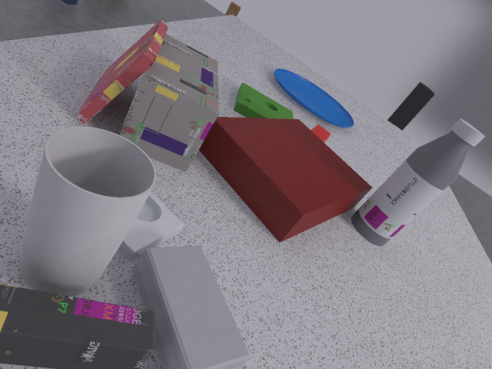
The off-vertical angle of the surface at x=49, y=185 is 0°.
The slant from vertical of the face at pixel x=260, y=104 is 90°.
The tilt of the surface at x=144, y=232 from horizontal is 0°.
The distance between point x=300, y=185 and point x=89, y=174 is 8.2 inches.
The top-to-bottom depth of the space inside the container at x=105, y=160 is 3.0 inches.
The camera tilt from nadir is 60°.
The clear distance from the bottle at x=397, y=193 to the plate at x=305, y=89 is 10.6 inches.
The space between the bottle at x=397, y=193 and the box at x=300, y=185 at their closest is 0.3 inches.
